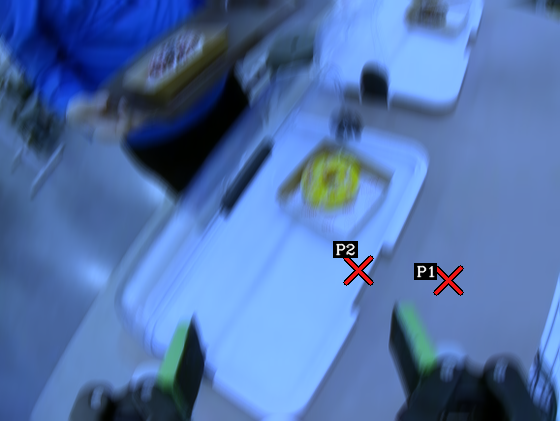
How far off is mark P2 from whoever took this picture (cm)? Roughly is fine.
48 cm

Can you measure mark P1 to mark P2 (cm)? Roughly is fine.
13 cm

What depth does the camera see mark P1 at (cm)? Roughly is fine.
44 cm

